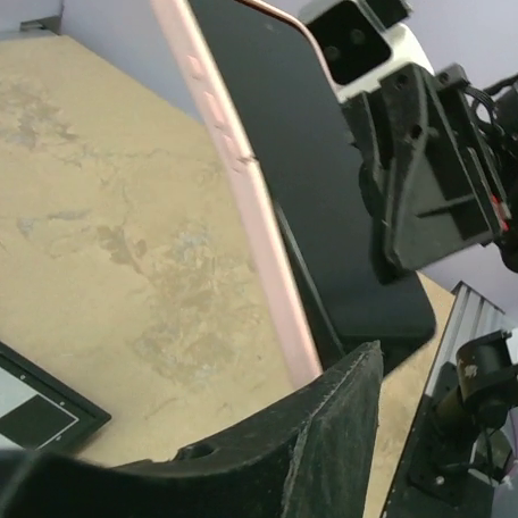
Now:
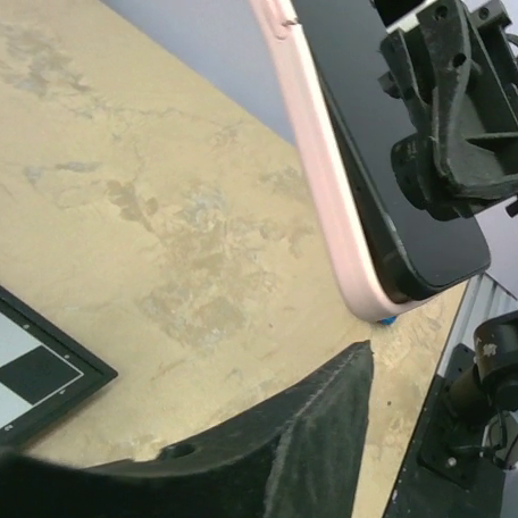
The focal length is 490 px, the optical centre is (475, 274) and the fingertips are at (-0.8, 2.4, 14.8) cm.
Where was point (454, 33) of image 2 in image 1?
[413, 103]
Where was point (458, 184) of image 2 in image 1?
[404, 269]
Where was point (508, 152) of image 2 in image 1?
[463, 214]
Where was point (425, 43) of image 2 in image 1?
[386, 110]
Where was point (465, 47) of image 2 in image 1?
[422, 118]
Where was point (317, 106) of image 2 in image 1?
[268, 225]
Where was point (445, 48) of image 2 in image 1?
[404, 117]
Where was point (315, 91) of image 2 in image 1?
[267, 216]
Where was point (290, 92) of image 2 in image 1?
[245, 215]
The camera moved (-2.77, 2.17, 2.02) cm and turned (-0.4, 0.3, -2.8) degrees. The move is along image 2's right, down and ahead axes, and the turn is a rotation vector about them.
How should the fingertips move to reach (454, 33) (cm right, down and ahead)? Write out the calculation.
Match in image 1: (413, 103)
Lens distortion: small
Without the rotation = (413, 103) rotated by (0.4, -0.3, 2.8) degrees = (419, 96)
Parallax in y = 96 − 33 = 63 px
Pixels from centre = 96 − 274 = -178 px
Depth = (focal length × move down − pixels from centre × move ahead) / parallax = (490 × 2.17 − (-178) × 2.02) / 63 = (1063.3 − (-359.56)) / 63 = 1422.86 / 63 = 22.6 cm
Right of the camera = (x − centre x) × depth / focal length = (454 − 475) × 22.6 / 490 = -1.0 cm
Down from the camera = (y − centre y) × depth / focal length = (33 − 274) × 22.6 / 490 = -11.1 cm
From the fingertips = (right, down, depth) − fingertips = (-1.0, -11.1, 22.6) − (-0.8, 2.4, 14.8) = (-0.2, -13.5, 7.8) cm
Is that point where the fingertips would close? no
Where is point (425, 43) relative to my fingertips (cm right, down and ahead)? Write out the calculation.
Match in image 1: (386, 110)
Lens distortion: small
Without the rotation = (386, 110) rotated by (0.4, -0.3, 2.8) degrees = (391, 102)
Parallax in y = 102 − 43 = 59 px
Pixels from centre = 102 − 274 = -172 px
Depth = (focal length × move down − pixels from centre × move ahead) / parallax = (490 × 2.17 − (-172) × 2.02) / 59 = (1063.3 − (-347.44)) / 59 = 1410.74 / 59 = 23.9 cm
Right of the camera = (x − centre x) × depth / focal length = (425 − 475) × 23.9 / 490 = -2.4 cm
Down from the camera = (y − centre y) × depth / focal length = (43 − 274) × 23.9 / 490 = -11.3 cm
From the fingertips = (right, down, depth) − fingertips = (-2.4, -11.3, 23.9) − (-0.8, 2.4, 14.8) = (-1.6, -13.7, 9.1) cm
Is that point where the fingertips would close? no
